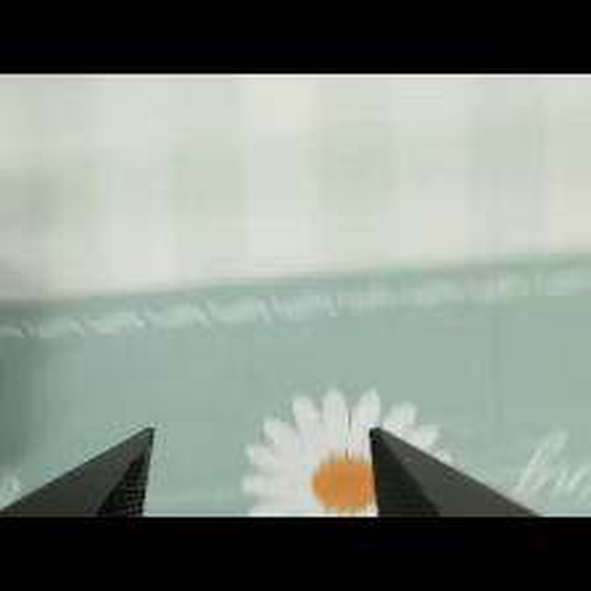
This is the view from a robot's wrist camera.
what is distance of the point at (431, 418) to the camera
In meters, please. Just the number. 0.364
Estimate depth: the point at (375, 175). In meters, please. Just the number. 0.343
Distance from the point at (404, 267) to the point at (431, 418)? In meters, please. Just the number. 0.092
